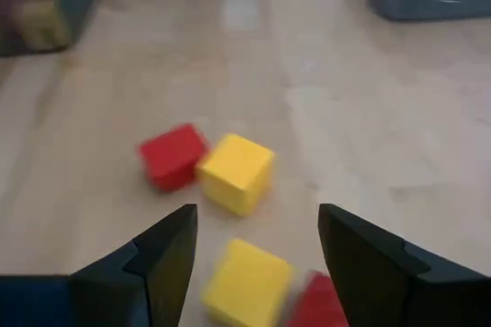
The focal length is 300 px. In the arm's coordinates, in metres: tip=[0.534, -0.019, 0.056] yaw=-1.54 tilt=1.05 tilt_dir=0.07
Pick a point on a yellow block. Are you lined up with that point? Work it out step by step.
Yellow block: at (246, 283)
Where the gripper would land if it went straight down: (257, 245)
Gap right in the image ≈ -0.005 m
Gap up in the image ≈ -0.016 m
Image right, in the arm's axes = (cos(yaw), sin(yaw)) = (cos(-1.54), sin(-1.54)) = (0.031, -1.000)
Image up, in the arm's axes = (-sin(yaw), cos(yaw)) = (1.000, 0.031)
Move = gap right × image right + gap up × image up = -0.005 × (0.031, -1.000) + (-0.016) × (1.000, 0.031) = (-0.016, 0.005) m
Target = tip + move = (0.534, -0.019) + (-0.016, 0.005) = (0.518, -0.014) m
Length of the move = √((-0.016)² + 0.005²) = 0.017 m
Lined up (within 0.02 m)? 0.017 < 0.02, so yes
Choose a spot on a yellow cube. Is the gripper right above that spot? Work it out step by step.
Yellow cube: at (235, 173)
Where the gripper would land if it went straight down: (257, 245)
Gap right in the image ≈ -0.009 m
Gap up in the image ≈ 0.039 m
Image right, in the arm's axes = (cos(yaw), sin(yaw)) = (cos(-1.54), sin(-1.54)) = (0.031, -1.000)
Image up, in the arm's axes = (-sin(yaw), cos(yaw)) = (1.000, 0.031)
Move = gap right × image right + gap up × image up = -0.009 × (0.031, -1.000) + 0.039 × (1.000, 0.031) = (0.039, 0.010) m
Target = tip + move = (0.534, -0.019) + (0.039, 0.010) = (0.573, -0.009) m
Length of the move = √(0.039² + 0.010²) = 0.040 m
Lined up (within 0.02 m)? 0.040 ≥ 0.02, so no
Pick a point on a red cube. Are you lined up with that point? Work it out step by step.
Red cube: at (172, 155)
Where the gripper would land if it went straight down: (257, 245)
Gap right in the image ≈ -0.046 m
Gap up in the image ≈ 0.059 m
Image right, in the arm's axes = (cos(yaw), sin(yaw)) = (cos(-1.54), sin(-1.54)) = (0.031, -1.000)
Image up, in the arm's axes = (-sin(yaw), cos(yaw)) = (1.000, 0.031)
Move = gap right × image right + gap up × image up = -0.046 × (0.031, -1.000) + 0.059 × (1.000, 0.031) = (0.058, 0.048) m
Target = tip + move = (0.534, -0.019) + (0.058, 0.048) = (0.592, 0.029) m
Length of the move = √(0.058² + 0.048²) = 0.075 m
Lined up (within 0.02 m)? 0.075 ≥ 0.02, so no
